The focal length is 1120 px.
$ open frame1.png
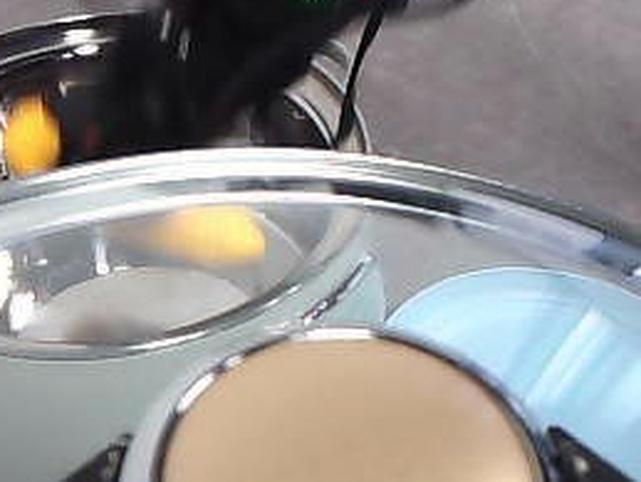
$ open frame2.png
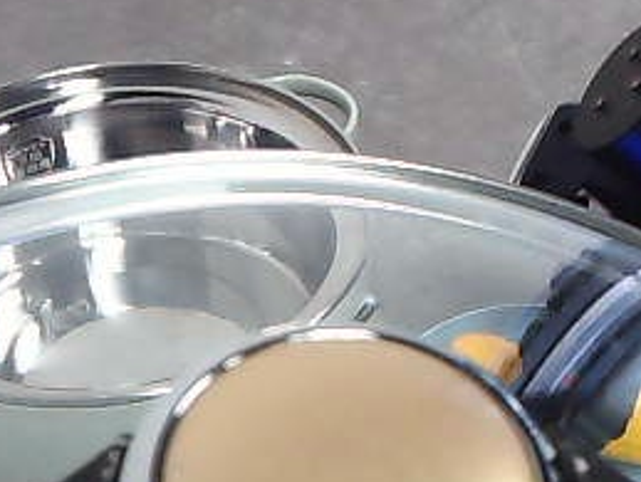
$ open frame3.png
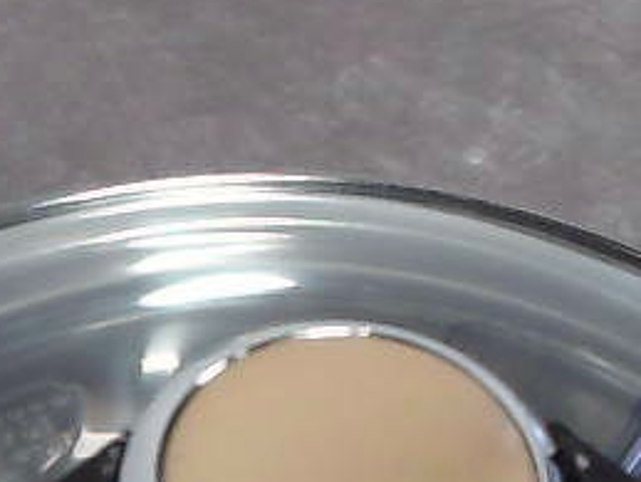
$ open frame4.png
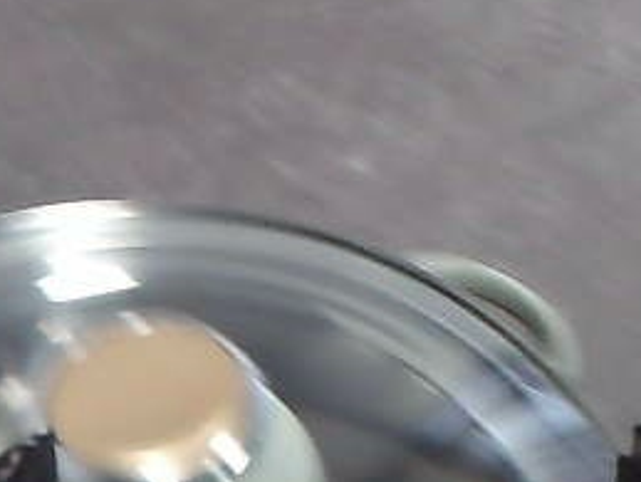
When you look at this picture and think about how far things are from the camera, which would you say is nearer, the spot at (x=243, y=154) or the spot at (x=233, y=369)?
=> The spot at (x=233, y=369) is the nearer one.
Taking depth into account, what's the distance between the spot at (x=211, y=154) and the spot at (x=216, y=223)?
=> Roughly 245 millimeters.
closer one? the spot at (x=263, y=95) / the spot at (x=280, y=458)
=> The spot at (x=280, y=458) is closest.
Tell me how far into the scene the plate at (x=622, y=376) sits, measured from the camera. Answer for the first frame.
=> The camera is 177 millimeters from the plate at (x=622, y=376).
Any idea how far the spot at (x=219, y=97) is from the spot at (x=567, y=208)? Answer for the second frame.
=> My estimate is 413 millimeters.
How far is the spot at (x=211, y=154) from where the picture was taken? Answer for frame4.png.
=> Roughly 577 millimeters from the viewpoint.
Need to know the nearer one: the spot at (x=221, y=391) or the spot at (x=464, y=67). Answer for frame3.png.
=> The spot at (x=221, y=391) is nearer.
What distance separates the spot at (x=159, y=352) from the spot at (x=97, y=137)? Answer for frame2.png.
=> approx 422 millimeters
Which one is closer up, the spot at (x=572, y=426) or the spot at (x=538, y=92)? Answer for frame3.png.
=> The spot at (x=572, y=426) is closer.
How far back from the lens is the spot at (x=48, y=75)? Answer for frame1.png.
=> The depth is 584 millimeters.
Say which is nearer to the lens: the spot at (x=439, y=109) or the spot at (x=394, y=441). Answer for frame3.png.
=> That's the spot at (x=394, y=441).
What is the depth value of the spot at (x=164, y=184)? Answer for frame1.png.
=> Its depth is about 195 millimeters.
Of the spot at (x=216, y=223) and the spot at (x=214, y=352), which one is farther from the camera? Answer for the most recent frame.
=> I'd go with the spot at (x=216, y=223).
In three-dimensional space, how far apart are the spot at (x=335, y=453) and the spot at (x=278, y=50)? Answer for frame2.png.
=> About 771 millimeters.
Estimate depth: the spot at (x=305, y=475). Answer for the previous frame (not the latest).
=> Roughly 119 millimeters.
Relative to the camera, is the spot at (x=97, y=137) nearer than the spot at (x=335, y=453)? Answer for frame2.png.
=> no
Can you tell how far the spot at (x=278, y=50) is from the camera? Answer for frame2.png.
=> 857 millimeters or so.
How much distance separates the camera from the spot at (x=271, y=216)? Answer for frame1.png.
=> I'd say 197 millimeters.
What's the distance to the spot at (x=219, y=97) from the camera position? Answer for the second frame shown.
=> Estimated at 593 millimeters.
